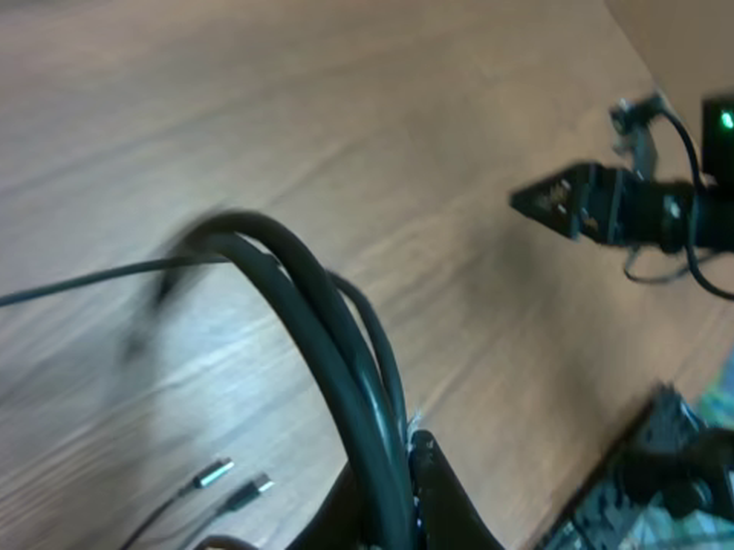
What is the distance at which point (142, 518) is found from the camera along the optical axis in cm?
41.8

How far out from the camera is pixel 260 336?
49.1 centimetres

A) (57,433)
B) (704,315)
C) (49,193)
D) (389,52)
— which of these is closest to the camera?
(57,433)

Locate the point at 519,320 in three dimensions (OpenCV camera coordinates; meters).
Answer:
(0.189, 0.056, 0.604)

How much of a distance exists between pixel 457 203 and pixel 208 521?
1.417 feet

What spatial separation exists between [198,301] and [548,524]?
1.468 feet

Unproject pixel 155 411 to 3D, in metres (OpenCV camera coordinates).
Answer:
(-0.182, 0.118, 0.443)

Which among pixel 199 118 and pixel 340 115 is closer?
pixel 199 118

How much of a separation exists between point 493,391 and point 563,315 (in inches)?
6.04

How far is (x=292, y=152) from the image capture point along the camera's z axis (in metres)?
0.56

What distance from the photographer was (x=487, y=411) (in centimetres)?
55.4

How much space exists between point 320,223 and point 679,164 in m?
0.66

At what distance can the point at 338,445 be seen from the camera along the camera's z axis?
19.18 inches

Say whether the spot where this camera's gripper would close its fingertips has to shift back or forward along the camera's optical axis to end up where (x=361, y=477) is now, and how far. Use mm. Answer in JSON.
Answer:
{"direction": "back", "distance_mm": 23}

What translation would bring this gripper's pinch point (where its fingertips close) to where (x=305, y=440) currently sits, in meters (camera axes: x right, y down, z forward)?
(-0.065, 0.124, 0.383)

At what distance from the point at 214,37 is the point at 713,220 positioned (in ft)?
1.74

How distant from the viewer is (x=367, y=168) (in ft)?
1.92

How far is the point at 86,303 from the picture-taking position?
44.8cm

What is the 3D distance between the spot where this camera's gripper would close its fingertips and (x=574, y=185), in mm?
375

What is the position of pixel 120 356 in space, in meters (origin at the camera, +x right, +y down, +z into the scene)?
(-0.212, 0.071, 0.446)

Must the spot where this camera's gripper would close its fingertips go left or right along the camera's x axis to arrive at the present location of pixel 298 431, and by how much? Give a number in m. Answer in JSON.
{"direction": "left", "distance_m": 0.071}

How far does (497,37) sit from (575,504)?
65.1 cm

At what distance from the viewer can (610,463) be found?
1.859ft

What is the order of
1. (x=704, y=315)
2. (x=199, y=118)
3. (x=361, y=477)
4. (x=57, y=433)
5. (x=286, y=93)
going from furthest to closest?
1. (x=704, y=315)
2. (x=286, y=93)
3. (x=199, y=118)
4. (x=57, y=433)
5. (x=361, y=477)

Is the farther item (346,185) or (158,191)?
(346,185)

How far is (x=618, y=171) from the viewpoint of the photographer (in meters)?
0.40

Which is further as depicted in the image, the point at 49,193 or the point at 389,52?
the point at 389,52
